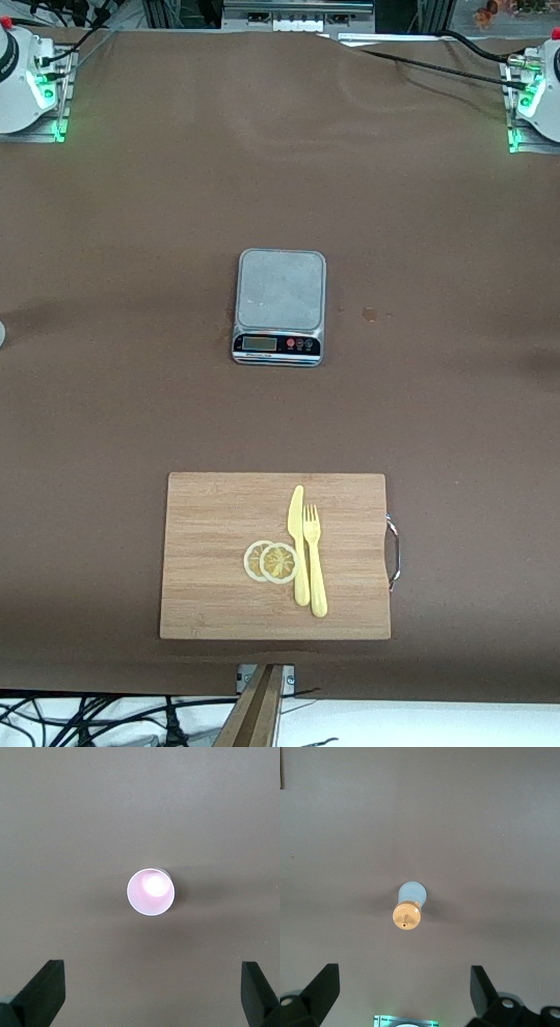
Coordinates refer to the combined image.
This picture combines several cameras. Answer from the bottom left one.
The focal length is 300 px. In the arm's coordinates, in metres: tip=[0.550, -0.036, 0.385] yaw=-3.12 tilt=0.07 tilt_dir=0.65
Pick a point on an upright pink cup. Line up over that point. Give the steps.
Upright pink cup: at (150, 892)
Spot straight below the gripper: (180, 860)
Offset right in the picture ≈ -0.056 m
Offset up in the picture ≈ -0.059 m
Picture right, in the arm's axes = (cos(yaw), sin(yaw)) = (cos(-3.12), sin(-3.12)) = (-1.000, -0.022)
Picture up, in the arm's axes = (-sin(yaw), cos(yaw)) = (0.022, -1.000)
Move = offset right × picture right + offset up × picture up = -0.056 × (-1.000, -0.022) + (-0.059) × (0.022, -1.000) = (0.055, 0.060) m
New position = tip + move = (0.550, -0.036) + (0.055, 0.060) = (0.605, 0.024) m
Distance to move = √(0.055² + 0.060²) = 0.081 m
Lined up already (within 0.02 m)? 0.081 ≥ 0.02, so no
